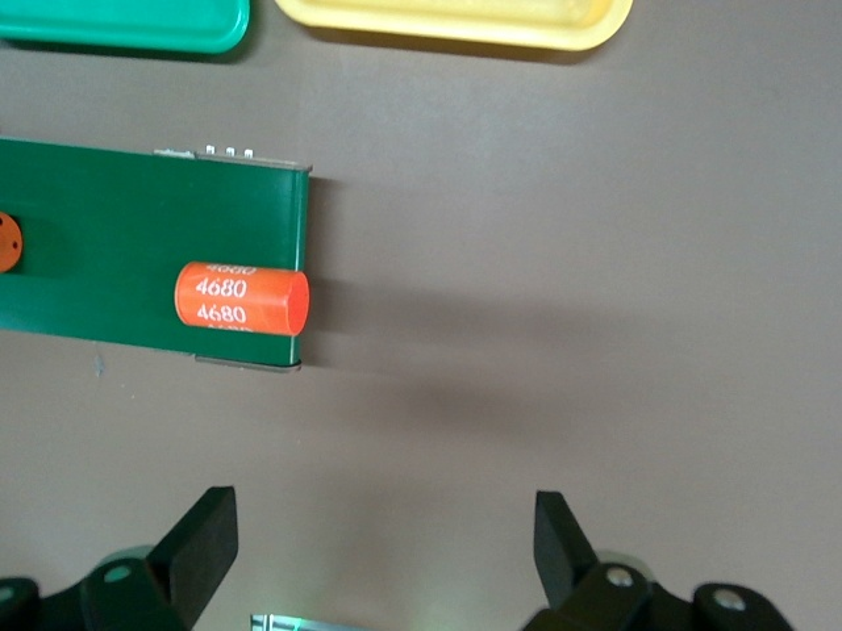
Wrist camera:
(1) From the camera's view, would pushing the orange cylinder at [217, 296] on its right side make it slide toward the orange button at [9, 230]?
Options: yes | no
Solution: yes
(2) Suppose the orange cylinder at [217, 296] is pushed on its left side, camera view. Does it slide toward the orange button at [9, 230]?
Options: yes | no
Solution: no
